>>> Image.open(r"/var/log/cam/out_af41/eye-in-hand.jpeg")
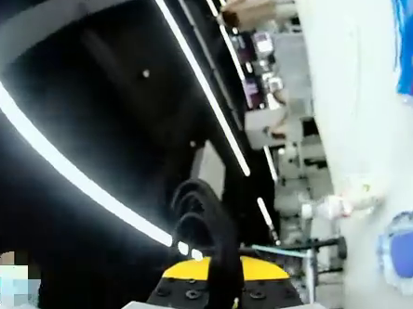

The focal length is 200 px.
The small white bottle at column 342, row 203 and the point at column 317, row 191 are 4.52 meters apart.
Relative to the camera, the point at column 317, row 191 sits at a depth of 4.12 meters.
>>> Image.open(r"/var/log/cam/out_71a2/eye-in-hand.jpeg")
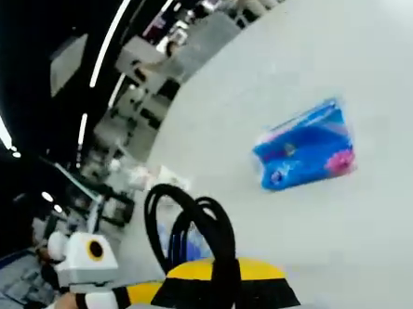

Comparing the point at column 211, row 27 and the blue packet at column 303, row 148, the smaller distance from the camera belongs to the blue packet at column 303, row 148.
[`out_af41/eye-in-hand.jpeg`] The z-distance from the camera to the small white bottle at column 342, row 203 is 0.34 meters.
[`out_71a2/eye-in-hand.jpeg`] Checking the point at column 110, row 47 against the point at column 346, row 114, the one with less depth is the point at column 346, row 114.
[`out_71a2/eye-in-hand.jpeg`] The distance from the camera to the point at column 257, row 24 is 0.69 meters.
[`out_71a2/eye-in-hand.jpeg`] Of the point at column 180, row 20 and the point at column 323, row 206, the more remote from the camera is the point at column 180, row 20.
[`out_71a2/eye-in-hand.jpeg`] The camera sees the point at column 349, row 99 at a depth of 0.20 meters.
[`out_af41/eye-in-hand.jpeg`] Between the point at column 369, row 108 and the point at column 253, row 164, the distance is 4.98 meters.
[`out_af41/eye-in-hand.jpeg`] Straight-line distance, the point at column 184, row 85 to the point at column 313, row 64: 3.22 meters.
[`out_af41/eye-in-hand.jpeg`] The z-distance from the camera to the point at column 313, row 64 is 0.77 meters.
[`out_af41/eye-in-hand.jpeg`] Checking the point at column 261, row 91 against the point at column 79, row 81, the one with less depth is the point at column 79, row 81.
